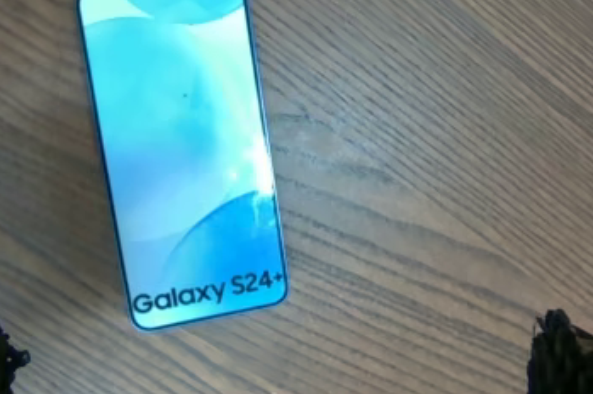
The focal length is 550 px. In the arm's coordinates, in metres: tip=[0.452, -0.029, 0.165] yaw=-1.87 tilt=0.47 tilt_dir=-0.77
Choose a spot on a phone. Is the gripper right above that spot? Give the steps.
Phone: at (165, 26)
Going straight down, the gripper lands at: (197, 211)
Gap right in the image: about -0.014 m
Gap up in the image: about 0.084 m
Image right, in the arm's axes = (cos(yaw), sin(yaw)) = (cos(-1.87), sin(-1.87)) = (-0.295, -0.956)
Image up, in the arm's axes = (-sin(yaw), cos(yaw)) = (0.956, -0.295)
Move = gap right * image right + gap up * image up = -0.014 * (-0.295, -0.956) + 0.084 * (0.956, -0.295) = (0.084, -0.011) m
Goal = tip + move = (0.452, -0.029) + (0.084, -0.011) = (0.536, -0.040) m
Distance to move = sqrt(0.084^2 + (-0.011)^2) = 0.085 m
Lined up (within 0.02 m)? 0.085 >= 0.02, so no
